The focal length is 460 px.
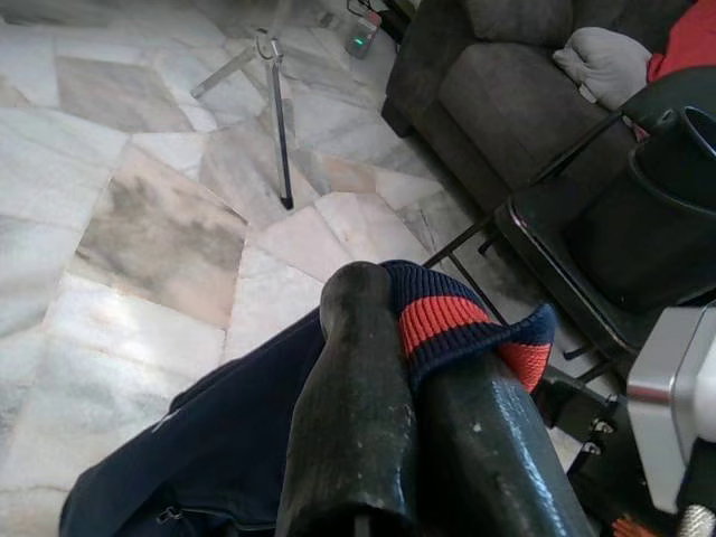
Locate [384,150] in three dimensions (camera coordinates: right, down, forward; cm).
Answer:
(6.6, -40.1, 150.7)

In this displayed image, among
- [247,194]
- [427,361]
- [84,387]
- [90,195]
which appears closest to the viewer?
[427,361]

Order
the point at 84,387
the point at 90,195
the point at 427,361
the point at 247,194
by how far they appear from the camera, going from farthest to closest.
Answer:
1. the point at 247,194
2. the point at 90,195
3. the point at 84,387
4. the point at 427,361

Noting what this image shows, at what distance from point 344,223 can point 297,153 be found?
10.18 inches

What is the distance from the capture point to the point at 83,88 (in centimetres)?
109.5

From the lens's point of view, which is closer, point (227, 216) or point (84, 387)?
point (84, 387)

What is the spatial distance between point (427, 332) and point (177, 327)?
0.91 metres

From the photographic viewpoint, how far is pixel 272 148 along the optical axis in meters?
1.28

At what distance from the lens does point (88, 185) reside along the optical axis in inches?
38.08

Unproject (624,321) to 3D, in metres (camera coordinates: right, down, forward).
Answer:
(0.487, 0.093, 0.850)

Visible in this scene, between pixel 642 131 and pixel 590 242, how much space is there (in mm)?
327

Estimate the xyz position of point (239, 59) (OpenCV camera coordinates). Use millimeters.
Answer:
(-297, -506, 1078)

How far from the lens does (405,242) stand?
4.307 ft

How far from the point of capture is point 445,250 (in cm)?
109.7

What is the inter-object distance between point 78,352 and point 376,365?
0.90 meters

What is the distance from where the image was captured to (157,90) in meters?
1.20

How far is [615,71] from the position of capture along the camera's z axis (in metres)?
1.22

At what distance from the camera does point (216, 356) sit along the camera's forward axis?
895 millimetres

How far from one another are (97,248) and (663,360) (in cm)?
100.0

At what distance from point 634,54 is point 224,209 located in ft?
3.84

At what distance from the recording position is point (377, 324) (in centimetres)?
6.9

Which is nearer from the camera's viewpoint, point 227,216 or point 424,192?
point 227,216

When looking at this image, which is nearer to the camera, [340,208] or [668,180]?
[668,180]
